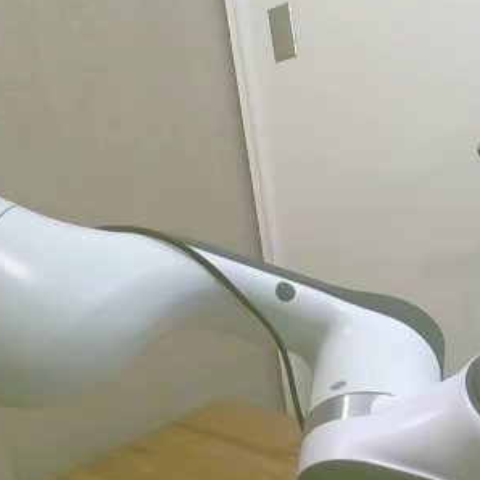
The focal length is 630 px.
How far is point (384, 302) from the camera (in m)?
0.46
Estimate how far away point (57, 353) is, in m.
0.32
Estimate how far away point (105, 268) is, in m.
0.35
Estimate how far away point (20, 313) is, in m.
0.31
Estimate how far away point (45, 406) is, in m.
0.35
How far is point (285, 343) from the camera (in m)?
0.47
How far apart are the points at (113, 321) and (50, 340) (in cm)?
3.4
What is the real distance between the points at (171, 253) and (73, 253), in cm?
6.9
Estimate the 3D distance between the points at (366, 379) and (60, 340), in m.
0.19
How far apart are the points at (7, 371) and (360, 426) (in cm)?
19.8
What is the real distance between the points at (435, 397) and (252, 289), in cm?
14.2
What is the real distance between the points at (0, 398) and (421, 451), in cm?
23.2
